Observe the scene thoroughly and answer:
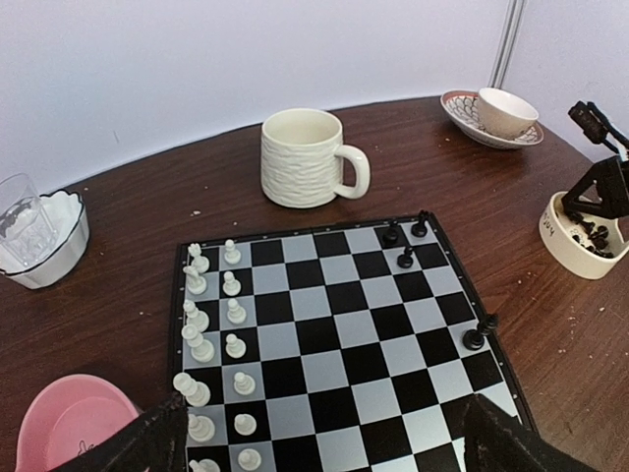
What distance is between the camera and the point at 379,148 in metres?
0.482

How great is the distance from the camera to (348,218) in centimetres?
37.8

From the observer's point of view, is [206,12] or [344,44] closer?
[206,12]

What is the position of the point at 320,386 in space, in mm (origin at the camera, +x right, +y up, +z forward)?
(-2, -106, 233)

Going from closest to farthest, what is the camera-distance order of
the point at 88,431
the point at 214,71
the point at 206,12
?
the point at 88,431 → the point at 206,12 → the point at 214,71

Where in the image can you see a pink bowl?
(69, 422)

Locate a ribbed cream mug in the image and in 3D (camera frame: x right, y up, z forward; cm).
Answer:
[301, 157], at (-2.3, 9.0, 33.2)

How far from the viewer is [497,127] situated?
1.611ft

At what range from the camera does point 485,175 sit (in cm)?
45.1

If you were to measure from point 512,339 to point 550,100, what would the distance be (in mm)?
674

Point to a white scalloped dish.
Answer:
[59, 246]

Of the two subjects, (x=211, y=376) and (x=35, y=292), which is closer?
(x=211, y=376)

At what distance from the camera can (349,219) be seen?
1.236ft

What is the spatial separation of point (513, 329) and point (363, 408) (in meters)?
0.173

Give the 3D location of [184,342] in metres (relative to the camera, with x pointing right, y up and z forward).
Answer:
(-0.116, -0.081, 0.251)

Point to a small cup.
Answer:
(506, 107)

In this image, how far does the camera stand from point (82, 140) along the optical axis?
414mm

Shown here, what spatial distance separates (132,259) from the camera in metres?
0.328

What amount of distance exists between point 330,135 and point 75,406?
0.382m

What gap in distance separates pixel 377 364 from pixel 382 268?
9.6 cm

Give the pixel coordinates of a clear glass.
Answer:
(21, 222)

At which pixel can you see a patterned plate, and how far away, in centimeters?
(462,110), 57.6 centimeters

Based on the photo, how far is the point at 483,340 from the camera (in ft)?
0.817
